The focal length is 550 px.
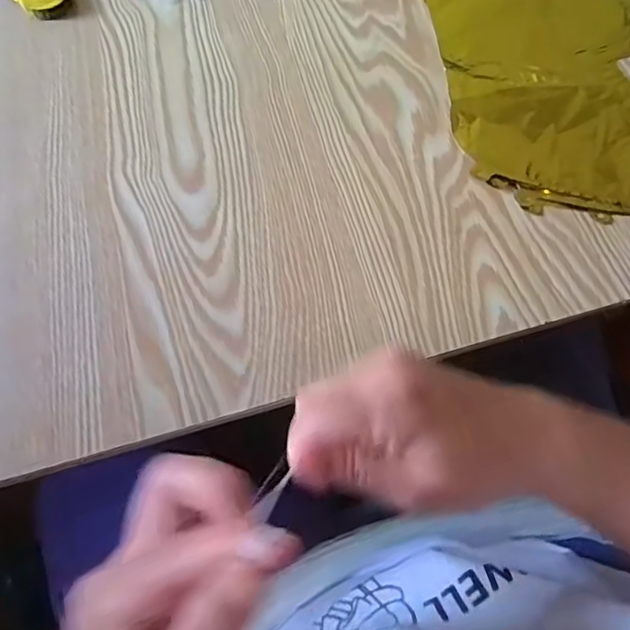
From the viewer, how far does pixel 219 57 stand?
44.8 centimetres

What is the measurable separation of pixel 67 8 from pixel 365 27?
0.27 metres

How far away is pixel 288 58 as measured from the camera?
44.7cm

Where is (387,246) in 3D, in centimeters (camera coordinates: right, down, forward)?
(5.3, -5.1, 38.7)

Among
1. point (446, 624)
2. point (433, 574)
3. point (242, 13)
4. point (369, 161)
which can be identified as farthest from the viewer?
point (242, 13)

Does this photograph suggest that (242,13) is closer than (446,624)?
No

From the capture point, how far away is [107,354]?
0.37 m

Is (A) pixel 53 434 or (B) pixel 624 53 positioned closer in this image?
(A) pixel 53 434

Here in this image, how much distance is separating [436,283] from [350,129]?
0.477 ft

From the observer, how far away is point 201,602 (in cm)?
20.4

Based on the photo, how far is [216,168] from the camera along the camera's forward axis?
16.14 inches

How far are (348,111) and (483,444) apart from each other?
287 millimetres

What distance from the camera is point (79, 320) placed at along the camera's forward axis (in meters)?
0.37

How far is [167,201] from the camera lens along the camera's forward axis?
401 millimetres

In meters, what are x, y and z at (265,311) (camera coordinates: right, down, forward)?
(-0.031, -0.005, 0.372)

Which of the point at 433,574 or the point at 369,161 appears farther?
the point at 369,161

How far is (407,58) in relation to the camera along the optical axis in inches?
17.63

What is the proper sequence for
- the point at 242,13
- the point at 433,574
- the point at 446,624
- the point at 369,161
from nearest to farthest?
the point at 446,624 → the point at 433,574 → the point at 369,161 → the point at 242,13

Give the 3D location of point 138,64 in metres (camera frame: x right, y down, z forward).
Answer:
(-0.149, -0.212, 0.445)

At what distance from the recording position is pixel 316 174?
409mm

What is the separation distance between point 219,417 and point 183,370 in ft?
0.12

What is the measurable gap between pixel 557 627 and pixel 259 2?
50.2 cm

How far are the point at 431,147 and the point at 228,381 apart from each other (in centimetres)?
23.2
